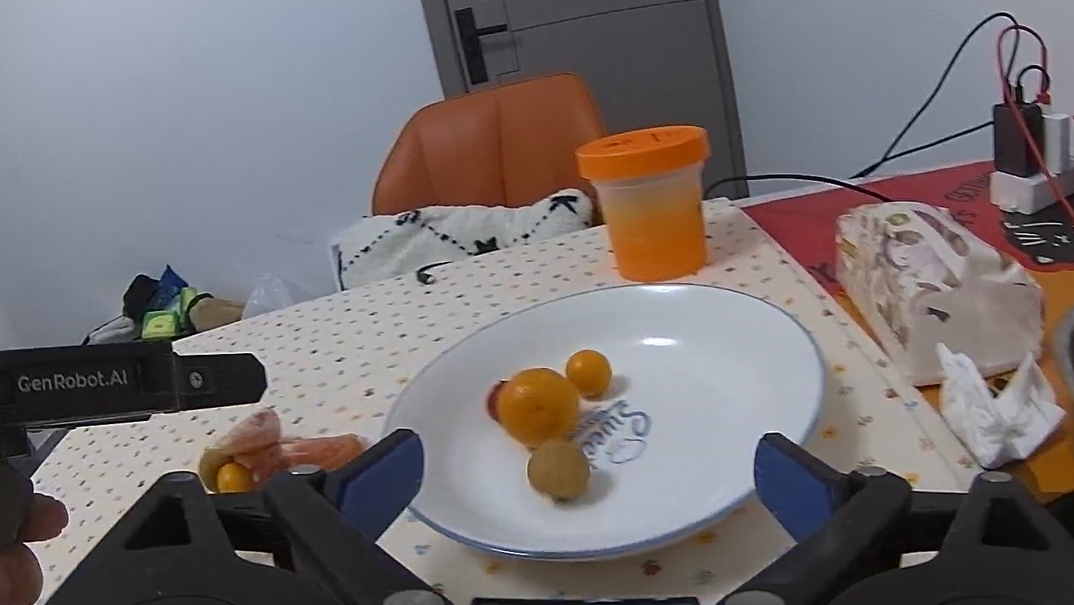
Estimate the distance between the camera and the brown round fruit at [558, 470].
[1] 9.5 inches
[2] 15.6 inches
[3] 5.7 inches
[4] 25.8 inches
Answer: 1
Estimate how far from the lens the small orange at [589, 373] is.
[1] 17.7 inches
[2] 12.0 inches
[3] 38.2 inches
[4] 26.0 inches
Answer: 2
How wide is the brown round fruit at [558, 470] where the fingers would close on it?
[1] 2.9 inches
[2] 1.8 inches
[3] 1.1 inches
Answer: 3
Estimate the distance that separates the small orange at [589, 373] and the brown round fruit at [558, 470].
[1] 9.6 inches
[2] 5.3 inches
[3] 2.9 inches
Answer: 3
